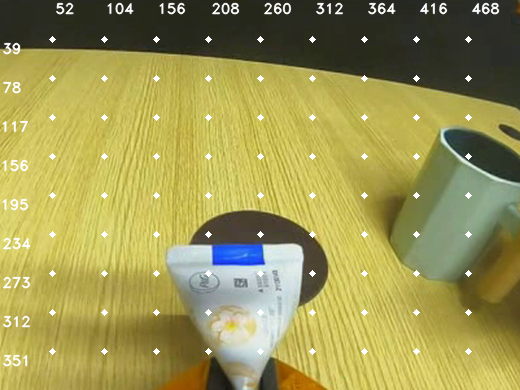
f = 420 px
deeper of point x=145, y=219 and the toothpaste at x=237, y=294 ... point x=145, y=219
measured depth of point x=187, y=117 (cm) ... 41.8
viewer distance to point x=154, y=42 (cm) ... 60.8
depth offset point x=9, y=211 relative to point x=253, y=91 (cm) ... -26.9
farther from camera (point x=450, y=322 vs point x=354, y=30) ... point x=354, y=30
